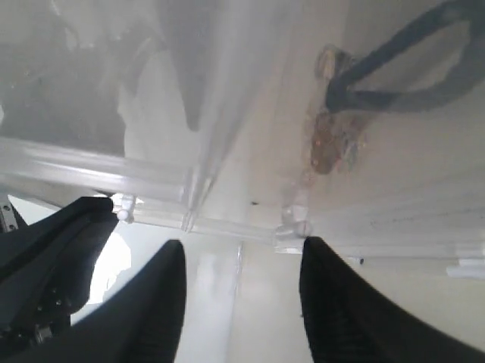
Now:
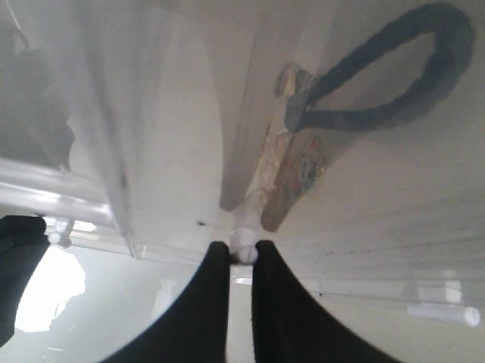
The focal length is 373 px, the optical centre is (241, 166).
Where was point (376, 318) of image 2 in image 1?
[416, 283]
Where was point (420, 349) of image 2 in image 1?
[459, 309]
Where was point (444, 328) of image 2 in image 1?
[482, 290]
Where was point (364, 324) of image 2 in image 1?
[404, 289]
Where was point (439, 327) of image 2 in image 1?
[477, 289]
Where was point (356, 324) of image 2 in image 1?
[397, 290]
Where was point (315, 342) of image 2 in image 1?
on the gripper
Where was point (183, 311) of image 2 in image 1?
on the gripper
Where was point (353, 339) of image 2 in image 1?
on the gripper
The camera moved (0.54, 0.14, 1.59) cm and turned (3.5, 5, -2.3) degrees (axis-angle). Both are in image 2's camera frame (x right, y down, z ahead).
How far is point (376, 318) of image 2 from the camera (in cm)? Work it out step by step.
Same point in image 1: (416, 283)
Lens distortion: small
Corrected for the turn = (416, 283) rotated by (-3.5, -5, 2.3) degrees = (376, 310)
Disparity in y = 310 − 318 = -8 px, too small to triangulate
Depth ≈ 22.9 cm
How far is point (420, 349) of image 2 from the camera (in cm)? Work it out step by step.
Same point in image 1: (459, 309)
Lens distortion: small
Corrected for the turn = (459, 309) rotated by (-3.5, -5, 2.3) degrees = (416, 337)
Disparity in y = 337 − 349 = -12 px
Pixels from centre = 337 − 166 = 171 px
Depth = (focal length × move down − pixels from centre × move ahead) ÷ disparity = (373 × 0.14 − 171 × 1.59) ÷ (-12) = (52.22 − 271.89) ÷ (-12) = -219.67 ÷ (-12) = 18.3 cm
